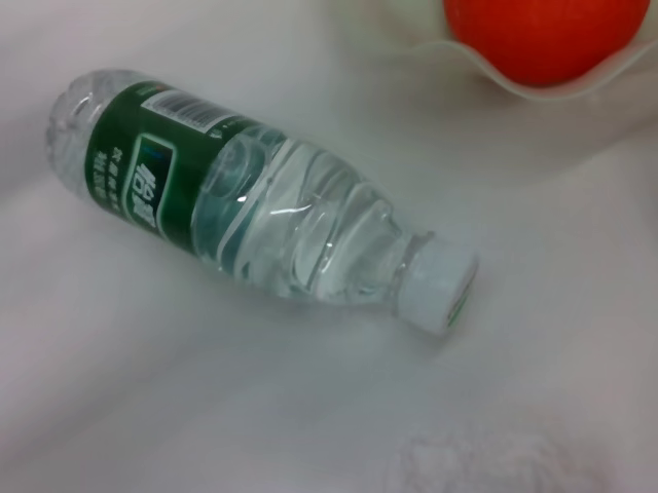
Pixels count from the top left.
depth of the spot at pixel (x=529, y=476)
Answer in inches. roughly 8.5in
Where in the image do you see the dark green label, and how far from the camera (in inches)? (x=195, y=180), 8.8in
What's the depth to the spot at pixel (x=382, y=75) in inches? roughly 11.8in
